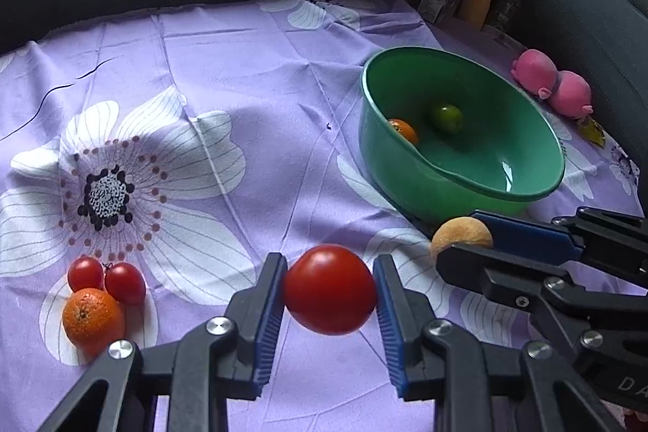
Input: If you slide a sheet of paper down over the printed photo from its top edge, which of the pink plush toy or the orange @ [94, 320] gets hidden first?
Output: the pink plush toy
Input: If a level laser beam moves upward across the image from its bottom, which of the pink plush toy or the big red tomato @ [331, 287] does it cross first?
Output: the big red tomato
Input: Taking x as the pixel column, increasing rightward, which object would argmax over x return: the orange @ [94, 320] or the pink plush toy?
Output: the pink plush toy
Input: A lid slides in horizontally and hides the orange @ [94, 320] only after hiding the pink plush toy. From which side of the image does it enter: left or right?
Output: right
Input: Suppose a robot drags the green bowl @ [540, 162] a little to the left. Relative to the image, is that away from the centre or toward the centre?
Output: toward the centre
